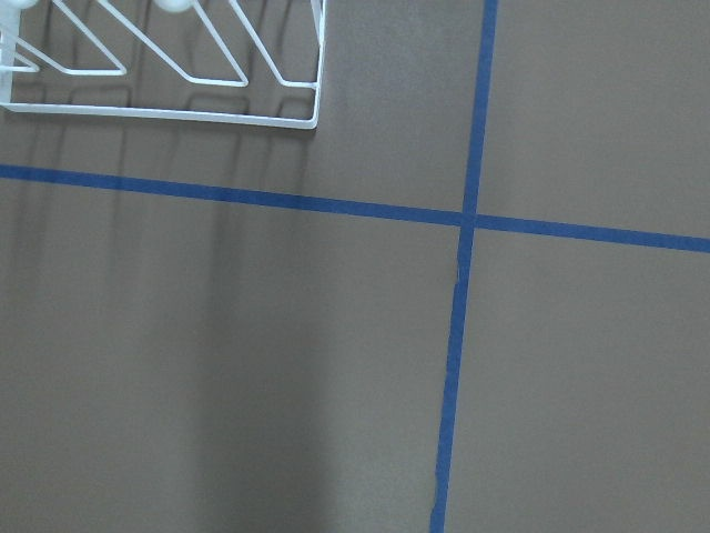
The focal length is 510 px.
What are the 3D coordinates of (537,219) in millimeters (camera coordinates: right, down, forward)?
(129, -32, 364)

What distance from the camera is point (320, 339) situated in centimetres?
36.2

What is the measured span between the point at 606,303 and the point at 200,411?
0.295 m

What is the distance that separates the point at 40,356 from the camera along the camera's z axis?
1.194 feet

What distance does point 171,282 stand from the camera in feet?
1.199

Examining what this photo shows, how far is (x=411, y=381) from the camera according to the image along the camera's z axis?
35.9cm

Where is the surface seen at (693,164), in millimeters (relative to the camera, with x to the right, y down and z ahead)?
(241, -71, 365)

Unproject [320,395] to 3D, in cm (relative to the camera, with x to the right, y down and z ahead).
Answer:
(-2.5, 9.2, 36.0)

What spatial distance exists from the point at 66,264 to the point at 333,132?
0.701 feet

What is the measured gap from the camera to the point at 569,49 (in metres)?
0.370

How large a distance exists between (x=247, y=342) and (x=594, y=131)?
0.289m

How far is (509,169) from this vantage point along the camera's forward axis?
1.201 ft

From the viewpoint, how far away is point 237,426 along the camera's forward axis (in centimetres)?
36.0

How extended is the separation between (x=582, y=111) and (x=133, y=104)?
0.324m

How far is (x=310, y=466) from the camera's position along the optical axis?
358 millimetres

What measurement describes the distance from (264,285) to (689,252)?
0.988 ft

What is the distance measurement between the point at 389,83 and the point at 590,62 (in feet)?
0.477

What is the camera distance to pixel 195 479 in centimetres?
35.8
